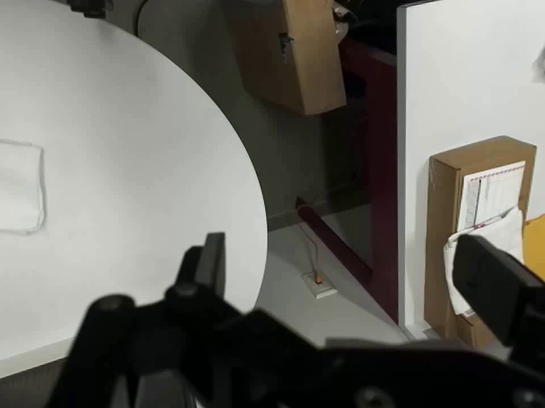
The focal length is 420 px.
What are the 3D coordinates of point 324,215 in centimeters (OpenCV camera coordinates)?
(21.0, 4.7, 169.4)

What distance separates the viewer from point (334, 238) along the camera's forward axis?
57.54 inches

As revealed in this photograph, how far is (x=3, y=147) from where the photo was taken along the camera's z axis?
1.946 ft

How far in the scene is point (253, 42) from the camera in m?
1.18

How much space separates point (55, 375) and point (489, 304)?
0.78 metres

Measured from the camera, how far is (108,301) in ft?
0.34

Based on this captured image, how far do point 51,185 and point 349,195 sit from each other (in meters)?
1.29

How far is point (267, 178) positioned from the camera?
5.345ft

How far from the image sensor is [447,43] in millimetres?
773

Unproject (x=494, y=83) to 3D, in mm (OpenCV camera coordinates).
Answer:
(442, -241, 843)

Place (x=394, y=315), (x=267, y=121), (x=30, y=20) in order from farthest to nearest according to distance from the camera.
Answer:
1. (x=267, y=121)
2. (x=394, y=315)
3. (x=30, y=20)

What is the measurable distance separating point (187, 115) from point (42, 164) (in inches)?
9.03

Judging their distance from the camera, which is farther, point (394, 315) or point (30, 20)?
point (394, 315)

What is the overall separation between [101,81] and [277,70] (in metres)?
0.58

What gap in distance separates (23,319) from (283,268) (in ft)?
2.73

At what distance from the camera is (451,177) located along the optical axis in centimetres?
82.2

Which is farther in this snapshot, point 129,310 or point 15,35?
point 15,35

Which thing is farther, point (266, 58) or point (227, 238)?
point (266, 58)

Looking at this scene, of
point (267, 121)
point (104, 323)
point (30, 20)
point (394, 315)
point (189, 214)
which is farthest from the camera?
point (267, 121)

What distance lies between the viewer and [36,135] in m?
0.60

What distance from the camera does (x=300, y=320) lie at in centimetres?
117.5

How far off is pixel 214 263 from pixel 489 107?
35.03 inches

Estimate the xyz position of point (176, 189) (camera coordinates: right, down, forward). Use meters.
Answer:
(-0.163, -0.025, 0.702)
